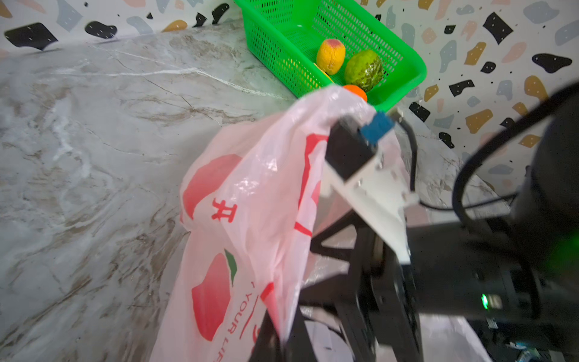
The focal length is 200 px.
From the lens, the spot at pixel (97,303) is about 22 centimetres away.
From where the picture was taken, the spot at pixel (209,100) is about 37 centimetres away.
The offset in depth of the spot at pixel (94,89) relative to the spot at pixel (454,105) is -17 centimetres.
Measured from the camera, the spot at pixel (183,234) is 27 centimetres away.
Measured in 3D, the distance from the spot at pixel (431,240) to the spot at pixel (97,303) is 33 centimetres.
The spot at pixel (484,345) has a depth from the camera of 29 centimetres.
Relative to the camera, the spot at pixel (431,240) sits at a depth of 13 centimetres.
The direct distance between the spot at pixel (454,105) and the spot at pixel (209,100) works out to 57 centimetres.
